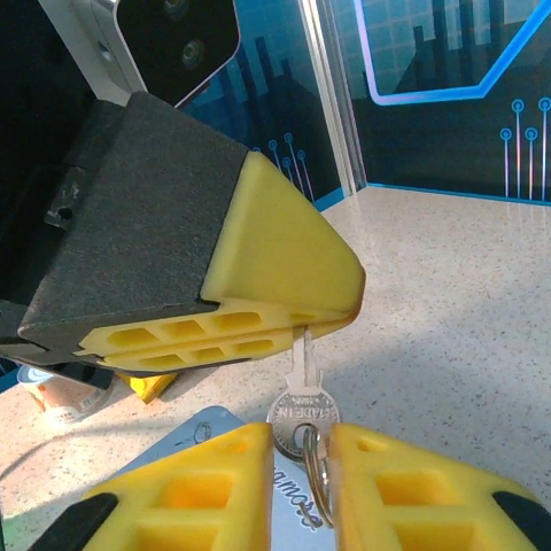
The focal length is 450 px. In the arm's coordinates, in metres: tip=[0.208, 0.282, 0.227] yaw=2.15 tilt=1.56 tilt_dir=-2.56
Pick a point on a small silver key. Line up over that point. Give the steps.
Small silver key: pixel (304, 404)
Spot straight below the gripper: (304, 457)
Error right in the image ≈ 0.001 m
Error up in the image ≈ 0.009 m
Image right, in the arm's axes = (cos(yaw), sin(yaw)) = (cos(2.15), sin(2.15)) = (-0.547, 0.837)
Image up, in the arm's axes = (-sin(yaw), cos(yaw)) = (-0.837, -0.547)
Move = error right * image right + error up * image up = 0.001 * (-0.547, 0.837) + 0.009 * (-0.837, -0.547) = (-0.008, -0.004) m
Goal = tip + move = (0.208, 0.282) + (-0.008, -0.004) = (0.200, 0.278) m
Distance to move = sqrt((-0.008)^2 + (-0.004)^2) = 0.009 m
Already lined up (within 0.02 m)? 0.009 < 0.02, so yes
